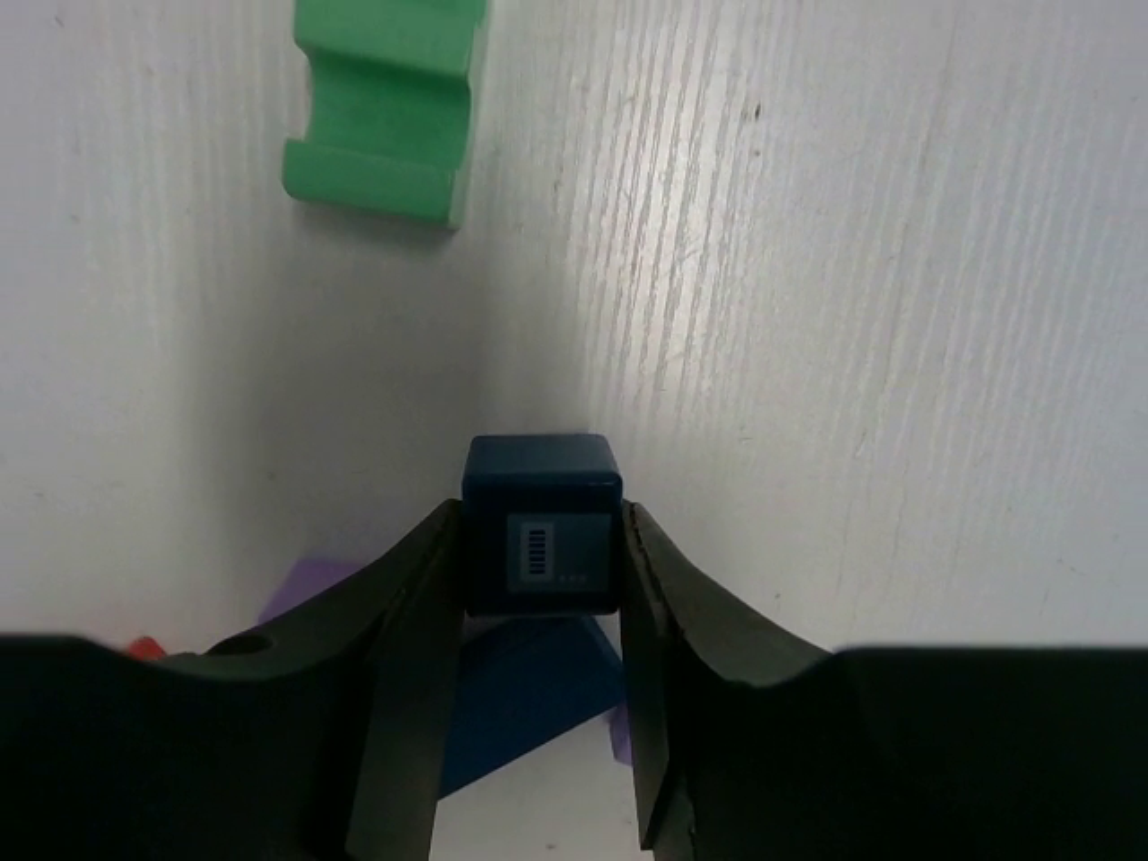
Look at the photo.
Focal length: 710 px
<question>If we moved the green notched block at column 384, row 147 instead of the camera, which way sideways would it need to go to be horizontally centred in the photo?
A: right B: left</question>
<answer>A: right</answer>
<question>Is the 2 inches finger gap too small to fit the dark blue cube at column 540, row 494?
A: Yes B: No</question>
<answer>B: No</answer>
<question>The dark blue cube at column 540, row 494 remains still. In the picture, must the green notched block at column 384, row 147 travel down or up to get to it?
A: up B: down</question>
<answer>B: down</answer>
